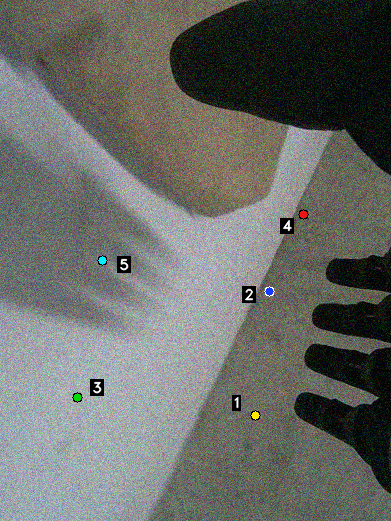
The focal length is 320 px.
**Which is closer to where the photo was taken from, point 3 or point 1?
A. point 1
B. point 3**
B.

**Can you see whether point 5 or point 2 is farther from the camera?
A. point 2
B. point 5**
A.

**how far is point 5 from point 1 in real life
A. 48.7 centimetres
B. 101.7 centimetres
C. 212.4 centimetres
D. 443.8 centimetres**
A.

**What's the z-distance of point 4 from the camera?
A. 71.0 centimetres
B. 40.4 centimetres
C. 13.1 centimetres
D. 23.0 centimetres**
A.

